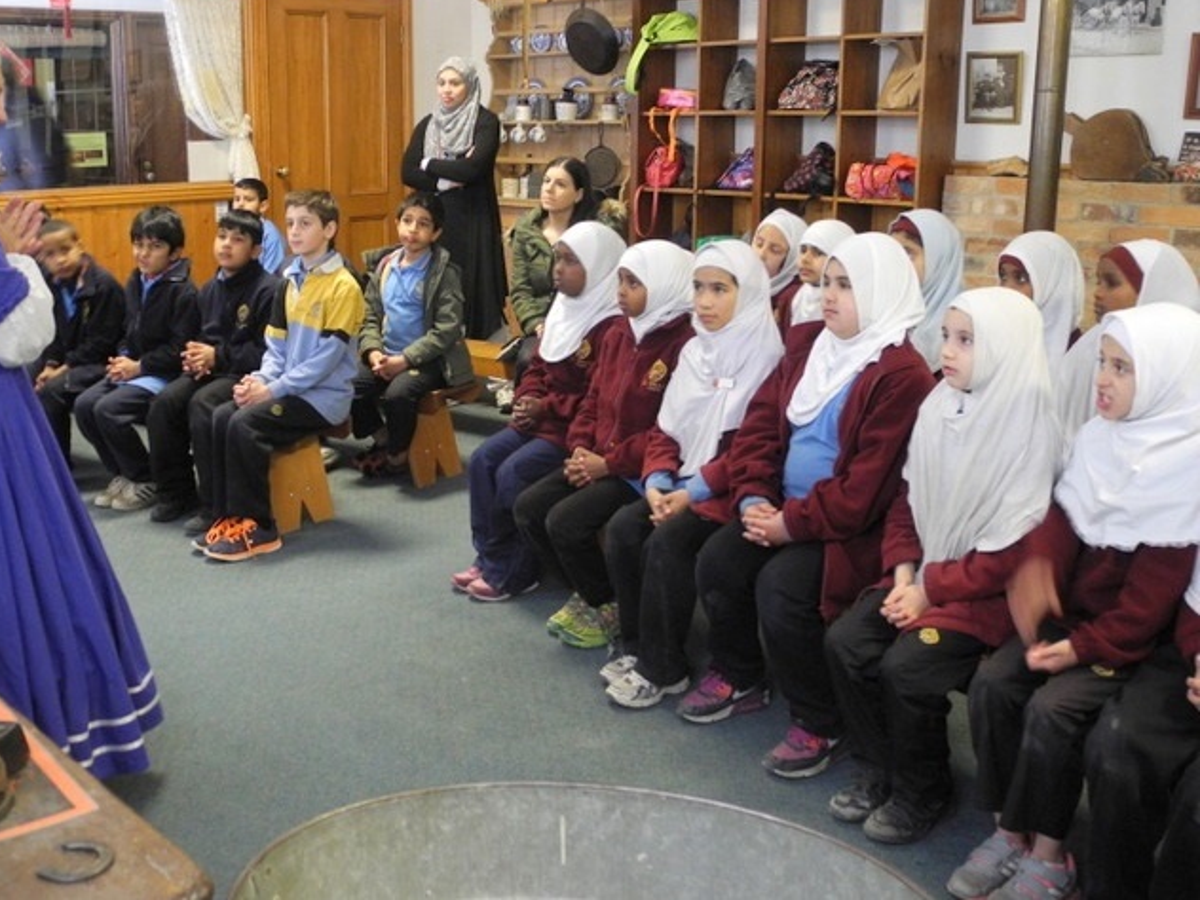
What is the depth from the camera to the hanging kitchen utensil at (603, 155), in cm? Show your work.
Edges: (596, 126), (618, 189)
True size across the view ≈ 35.6 cm
Apparent size = sqrt((618 - 596)^2 + (189 - 126)^2) = 67 px
Focal length ≈ 1350 px
Depth = focal length * true size / apparent size = 1350 * 35.6 / 67 = 717.3 cm
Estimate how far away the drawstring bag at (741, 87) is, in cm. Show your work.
Edges: (739, 57), (738, 111)
True size across the view ≈ 26.2 cm
Apparent size = sqrt((739 - 738)^2 + (111 - 57)^2) = 54 px
Depth = focal length * true size / apparent size = 1350 * 26.2 / 54 = 655.0 cm
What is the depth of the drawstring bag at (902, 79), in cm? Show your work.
Edges: (911, 37), (896, 111)
True size across the view ≈ 33.1 cm
Apparent size = sqrt((911 - 896)^2 + (111 - 37)^2) = 76 px
Depth = focal length * true size / apparent size = 1350 * 33.1 / 76 = 588.0 cm
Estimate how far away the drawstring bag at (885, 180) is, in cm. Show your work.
Edges: (845, 176), (916, 177)
True size across the view ≈ 31.2 cm
Apparent size = sqrt((916 - 845)^2 + (177 - 176)^2) = 71 px
Depth = focal length * true size / apparent size = 1350 * 31.2 / 71 = 593.2 cm
